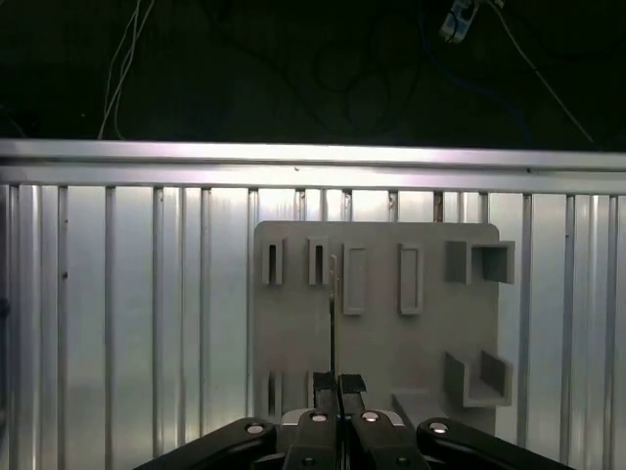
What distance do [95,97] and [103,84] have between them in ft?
0.145

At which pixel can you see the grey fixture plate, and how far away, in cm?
(391,353), 32.6 cm

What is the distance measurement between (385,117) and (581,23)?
0.690 metres

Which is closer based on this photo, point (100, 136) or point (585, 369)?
point (585, 369)

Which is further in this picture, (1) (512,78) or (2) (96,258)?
(1) (512,78)

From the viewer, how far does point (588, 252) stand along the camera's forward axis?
1.120ft

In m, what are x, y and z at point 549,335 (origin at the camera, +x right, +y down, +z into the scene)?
(0.211, 0.084, 0.340)

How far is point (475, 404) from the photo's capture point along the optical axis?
0.292 meters

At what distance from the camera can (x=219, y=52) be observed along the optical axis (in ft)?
3.741

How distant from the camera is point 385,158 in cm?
33.2

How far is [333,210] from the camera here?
1.088 feet

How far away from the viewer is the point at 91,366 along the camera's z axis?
0.325 meters

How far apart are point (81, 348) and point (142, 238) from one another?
0.348ft

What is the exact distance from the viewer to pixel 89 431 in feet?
1.069

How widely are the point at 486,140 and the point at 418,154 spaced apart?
98.0 cm

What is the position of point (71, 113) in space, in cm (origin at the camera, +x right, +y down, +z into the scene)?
(-70.4, -37.5, 112.8)

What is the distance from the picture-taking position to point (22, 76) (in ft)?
3.696

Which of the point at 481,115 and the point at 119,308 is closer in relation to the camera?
the point at 119,308
